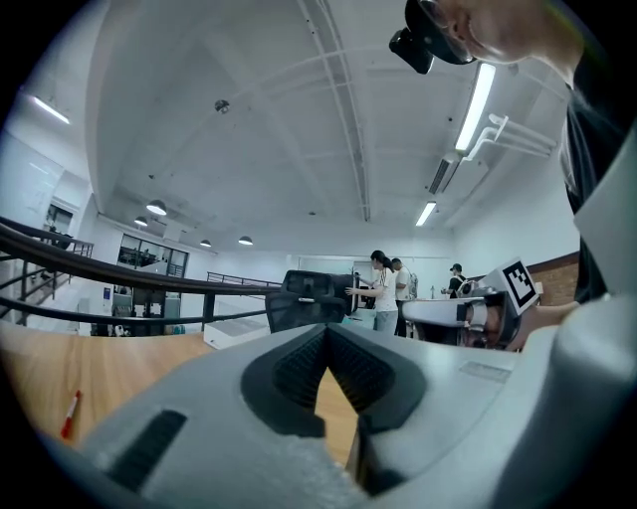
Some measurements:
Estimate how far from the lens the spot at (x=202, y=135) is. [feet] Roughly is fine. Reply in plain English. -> The picture puts the spot at (x=202, y=135) at a depth of 7 ft.
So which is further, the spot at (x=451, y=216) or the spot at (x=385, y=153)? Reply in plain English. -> Of the spot at (x=451, y=216) and the spot at (x=385, y=153), the more remote from the camera is the spot at (x=451, y=216).
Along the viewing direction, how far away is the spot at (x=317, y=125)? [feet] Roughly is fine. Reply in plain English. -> From the viewpoint of this photo, the spot at (x=317, y=125) is 7 ft away.
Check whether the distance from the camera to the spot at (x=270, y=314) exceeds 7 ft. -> No.
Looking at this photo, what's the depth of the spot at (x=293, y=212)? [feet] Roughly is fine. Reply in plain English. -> The depth of the spot at (x=293, y=212) is 16 ft.
